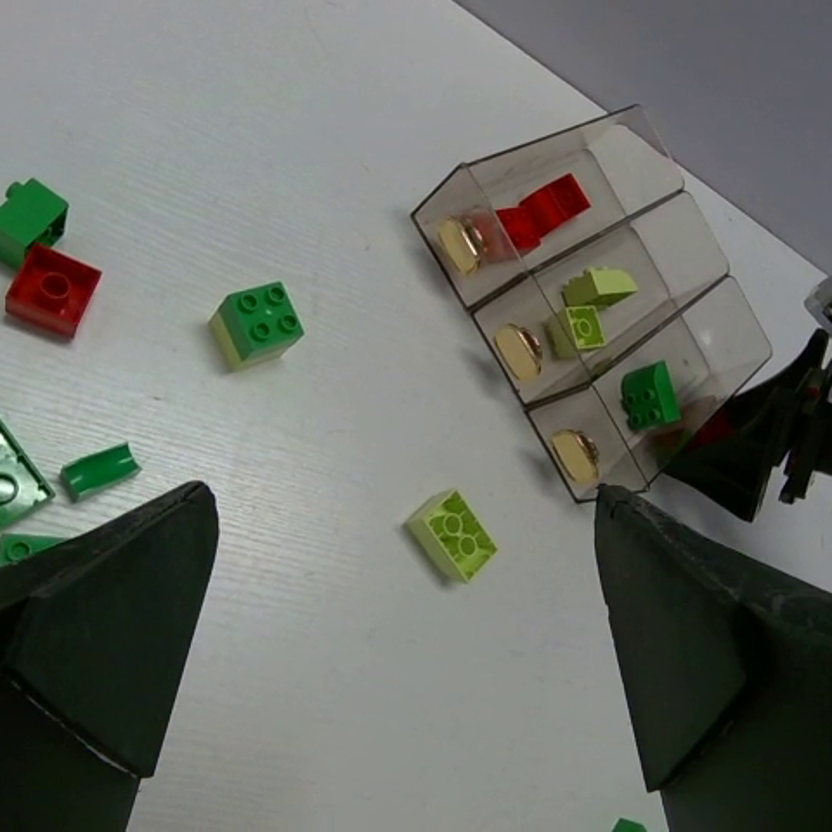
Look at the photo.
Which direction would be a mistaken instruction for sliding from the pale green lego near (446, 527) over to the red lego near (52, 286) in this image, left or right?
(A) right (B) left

(A) right

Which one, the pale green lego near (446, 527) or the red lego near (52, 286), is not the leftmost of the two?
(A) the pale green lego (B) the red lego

(A) the pale green lego

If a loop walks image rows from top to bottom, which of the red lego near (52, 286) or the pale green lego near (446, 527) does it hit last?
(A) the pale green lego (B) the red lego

(A) the pale green lego

